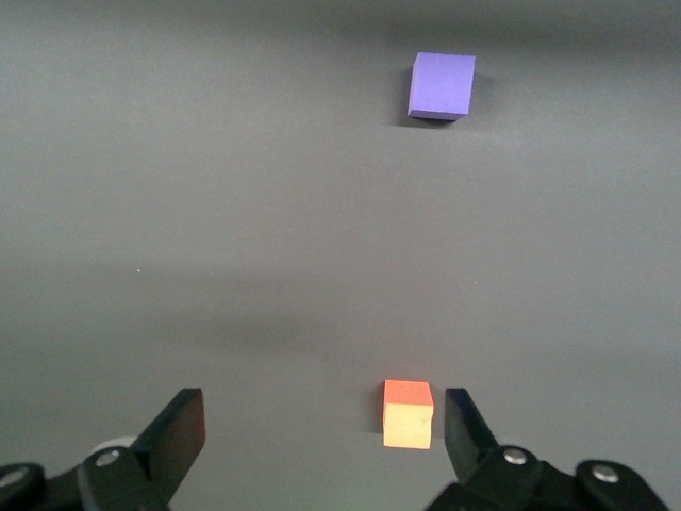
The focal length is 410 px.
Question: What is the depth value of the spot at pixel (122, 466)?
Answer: 10.4 cm.

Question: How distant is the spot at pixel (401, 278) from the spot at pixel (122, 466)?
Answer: 47.1 cm.

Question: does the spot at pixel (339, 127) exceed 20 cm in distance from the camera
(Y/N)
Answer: Y.

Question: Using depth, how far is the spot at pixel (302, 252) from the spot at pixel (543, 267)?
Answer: 31.8 cm.

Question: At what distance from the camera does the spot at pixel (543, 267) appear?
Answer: 53.8 cm.

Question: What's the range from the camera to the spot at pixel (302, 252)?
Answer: 55.7 cm.

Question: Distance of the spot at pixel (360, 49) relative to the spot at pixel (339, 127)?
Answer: 9.5 cm.

